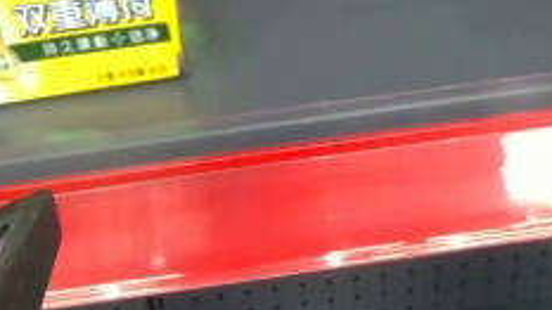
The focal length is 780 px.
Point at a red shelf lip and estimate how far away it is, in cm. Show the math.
Location: (233, 218)
Endpoints: (476, 120), (493, 242)
Span in pixels = √((493 - 476)² + (242 - 120)²) = 123 px
Real span ≈ 4.0 cm
Distance from the camera = focal length · real span / span in pixels = 780 · 4.0 / 123 = 25.4 cm
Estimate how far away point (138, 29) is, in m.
0.266
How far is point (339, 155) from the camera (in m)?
0.245
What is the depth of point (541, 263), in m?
0.685
